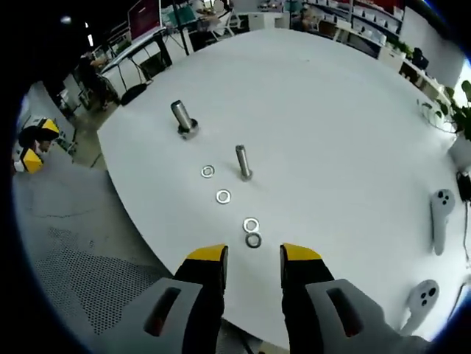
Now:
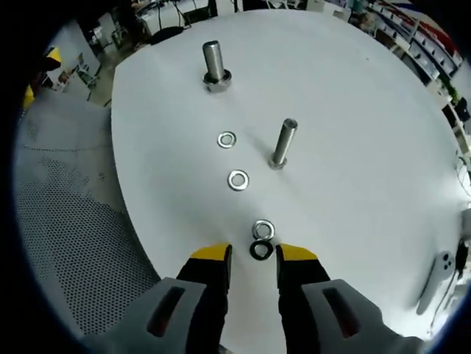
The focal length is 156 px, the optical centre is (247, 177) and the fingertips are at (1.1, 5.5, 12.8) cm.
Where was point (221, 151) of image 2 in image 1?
[205, 181]
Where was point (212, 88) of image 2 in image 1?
[186, 136]
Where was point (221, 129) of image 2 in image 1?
[202, 165]
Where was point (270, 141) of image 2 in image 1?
[238, 163]
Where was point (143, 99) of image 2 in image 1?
[134, 157]
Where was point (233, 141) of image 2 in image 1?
[212, 171]
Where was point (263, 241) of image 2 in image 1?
[253, 233]
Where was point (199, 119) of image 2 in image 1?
[183, 162]
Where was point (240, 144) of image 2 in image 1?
[218, 171]
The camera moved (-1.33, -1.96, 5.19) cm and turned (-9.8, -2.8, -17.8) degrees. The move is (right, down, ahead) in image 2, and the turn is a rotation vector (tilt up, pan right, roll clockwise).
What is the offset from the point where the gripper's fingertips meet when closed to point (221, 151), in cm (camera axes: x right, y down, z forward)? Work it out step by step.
Match in image 1: (205, 181)
Lens distortion: small
Without the rotation = (205, 181) rotated by (9.8, 2.8, 17.8) degrees = (217, 143)
Shift in y = 143 - 151 = -8 px, too small to triangulate
Depth by eye ≈ 15.0 cm
Right of the camera = (x - centre x) * depth / focal length = (221 - 247) * 15.0 / 156 = -2.5 cm
Down from the camera = (y - centre y) * depth / focal length = (151 - 177) * 15.0 / 156 = -2.5 cm
Offset = (right, down, depth) - fingertips = (-2.5, -2.5, 15.0) - (1.1, 5.5, 12.8) = (-3.6, -8.0, 2.2) cm
Would the fingertips close on that exact spot? no
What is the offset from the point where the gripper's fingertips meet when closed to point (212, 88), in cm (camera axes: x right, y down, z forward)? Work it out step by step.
Match in image 1: (186, 136)
Lens distortion: too large to triangulate
Depth by eye ≈ 16.8 cm
Right of the camera ≈ -4.4 cm
Down from the camera ≈ -11.0 cm
Offset = (right, down, depth) - fingertips = (-4.4, -11.0, 16.8) - (1.1, 5.5, 12.8) = (-5.5, -16.5, 4.0) cm
Would the fingertips close on that exact spot? no
